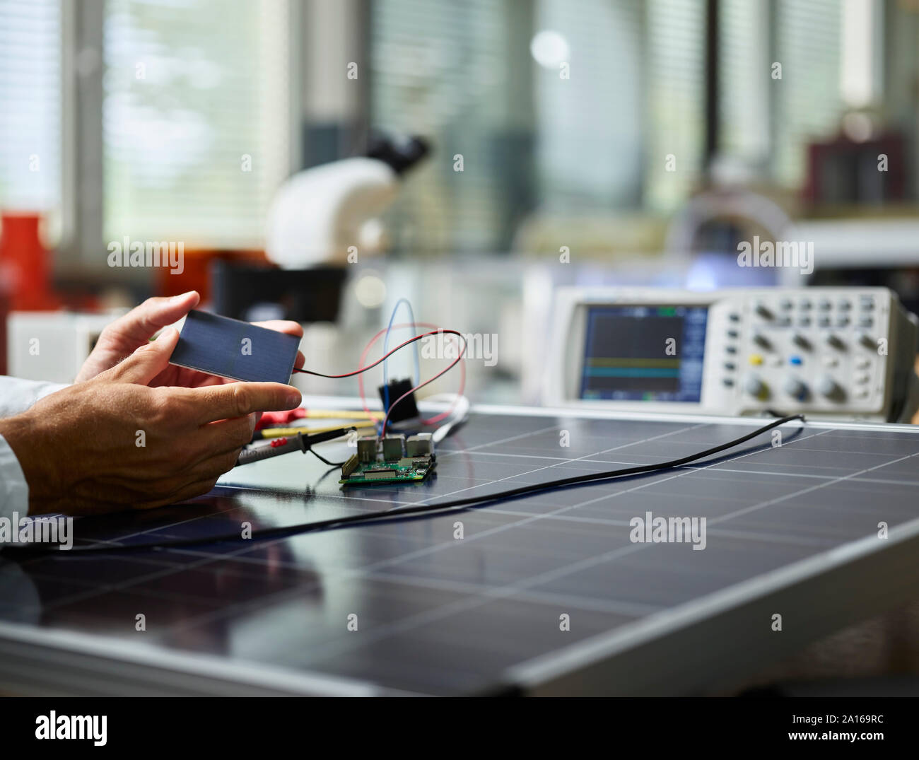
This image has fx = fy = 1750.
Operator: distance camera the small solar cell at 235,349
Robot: approx. 1.26 m
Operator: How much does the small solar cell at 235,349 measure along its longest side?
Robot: approx. 0.08 m
